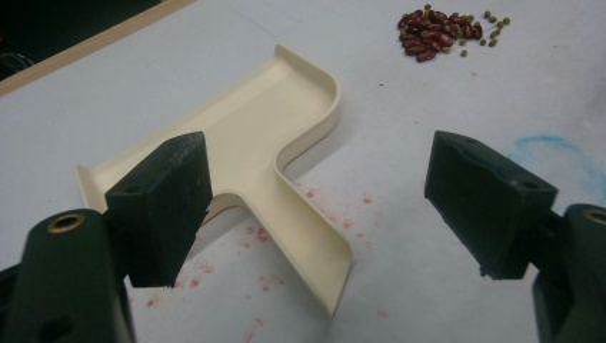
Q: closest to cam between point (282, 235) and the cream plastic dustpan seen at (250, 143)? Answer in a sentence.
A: Comparing how far point (282, 235) and the cream plastic dustpan seen at (250, 143) are from the camera, the nearer is point (282, 235).
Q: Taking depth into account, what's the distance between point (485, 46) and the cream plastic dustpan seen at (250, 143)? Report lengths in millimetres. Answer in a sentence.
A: The distance from point (485, 46) to the cream plastic dustpan seen at (250, 143) is 188 mm.
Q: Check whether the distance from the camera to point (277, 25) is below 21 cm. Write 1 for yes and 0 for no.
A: 0
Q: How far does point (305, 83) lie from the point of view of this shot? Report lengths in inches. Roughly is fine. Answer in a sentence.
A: In this image, the depth of point (305, 83) is roughly 10 in.
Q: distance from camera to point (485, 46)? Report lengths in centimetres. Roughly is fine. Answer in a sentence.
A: The range from the camera to point (485, 46) is 23 cm.
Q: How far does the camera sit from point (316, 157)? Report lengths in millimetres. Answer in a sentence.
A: Along the camera's viewing axis, point (316, 157) is 196 mm out.
